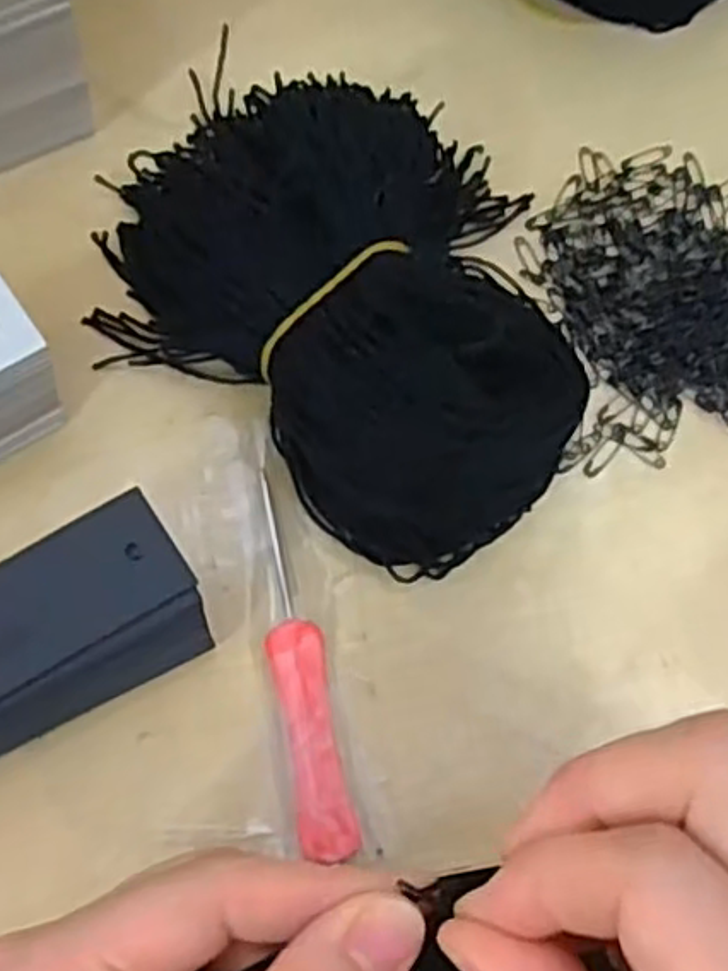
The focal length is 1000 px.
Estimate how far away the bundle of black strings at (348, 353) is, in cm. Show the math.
Endpoints: (135, 156), (561, 463)
True size ≈ 15.2 cm
Apparent size = √((561 - 135)² + (463 - 156)²) = 525 px
Distance from the camera = focal length × true size / apparent size = 1000 × 15.2 / 525 = 29.0 cm
